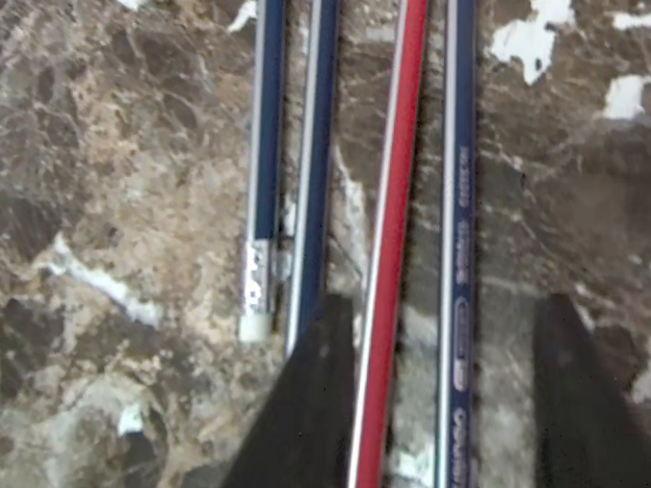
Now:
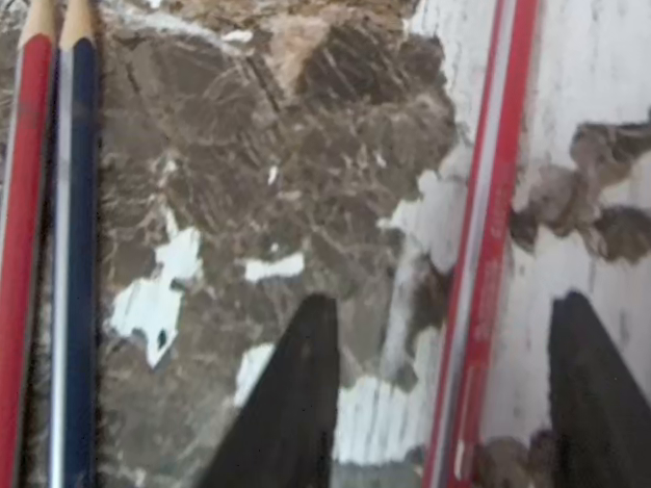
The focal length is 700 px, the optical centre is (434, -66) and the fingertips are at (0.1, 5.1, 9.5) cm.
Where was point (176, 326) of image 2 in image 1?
[550, 56]
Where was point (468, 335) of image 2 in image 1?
out of view
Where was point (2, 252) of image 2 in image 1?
out of view
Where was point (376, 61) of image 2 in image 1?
out of view
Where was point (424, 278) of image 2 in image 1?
out of view
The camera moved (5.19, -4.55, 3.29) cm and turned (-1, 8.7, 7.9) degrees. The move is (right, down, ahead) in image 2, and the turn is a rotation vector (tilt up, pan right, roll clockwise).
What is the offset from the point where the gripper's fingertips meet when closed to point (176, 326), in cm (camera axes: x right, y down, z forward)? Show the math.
Same point in image 1: (550, 56)
Lens distortion: small
With the camera's turn undone = (550, 56) rotated by (1, -8.7, -7.9) degrees = (457, 32)
Shift in y = 32 - 326 = -294 px
Pixels from centre = 32 - (-66) = 98 px
Depth = (focal length · move down - pixels from centre · move ahead) / shift = (700 · (-4.55) - 98 · 3.29) / (-294) = (-3185 - 322.42) / (-294) = -3507.42 / (-294) = 11.9 cm
Right of the camera ≈ -4.4 cm
Down from the camera ≈ 6.2 cm
From the fingertips = (right, down, depth) - fingertips = (-4.4, 6.2, 11.9) - (0.1, 5.1, 9.5) = (-4.5, 1.1, 2.4) cm
Between the fingers? no
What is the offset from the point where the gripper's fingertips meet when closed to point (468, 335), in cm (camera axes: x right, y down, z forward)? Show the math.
Same point in image 1: out of view, so can't triangulate
Depth ≈ 10.8 cm
Right of the camera ≈ 0.5 cm
Down from the camera ≈ 5.8 cm
From the fingertips = (right, down, depth) - fingertips = (0.5, 5.8, 10.8) - (0.1, 5.1, 9.5) = (0.4, 0.7, 1.3) cm
Between the fingers? maybe
